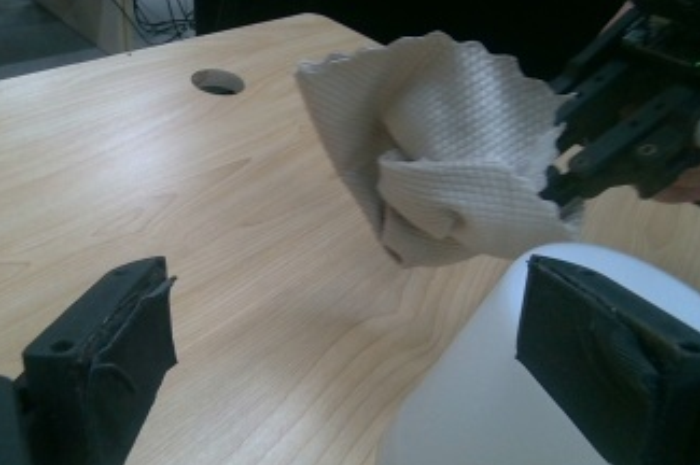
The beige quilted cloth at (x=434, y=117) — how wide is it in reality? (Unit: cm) Around 9.7 cm.
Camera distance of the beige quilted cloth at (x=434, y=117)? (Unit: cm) Around 19.5 cm.
